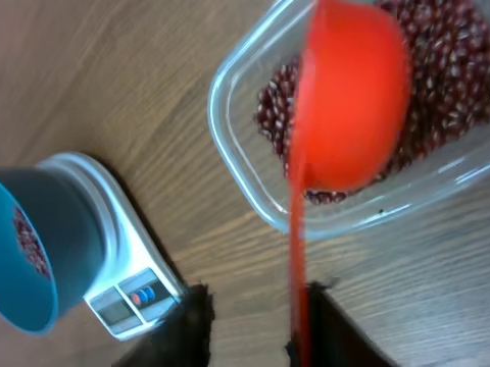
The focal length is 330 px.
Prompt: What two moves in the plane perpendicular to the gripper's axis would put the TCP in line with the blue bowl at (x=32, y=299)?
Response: The alignment correction needed for the blue bowl at (x=32, y=299) in the end effector's frame is 25.1 cm to the left and 19.1 cm down.

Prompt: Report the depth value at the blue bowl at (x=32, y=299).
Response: In camera coordinates, the blue bowl has a depth of 35.4 cm.

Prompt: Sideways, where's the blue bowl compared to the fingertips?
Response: The TCP must translate sideways to align with the blue bowl, by 25.1 cm to the left.

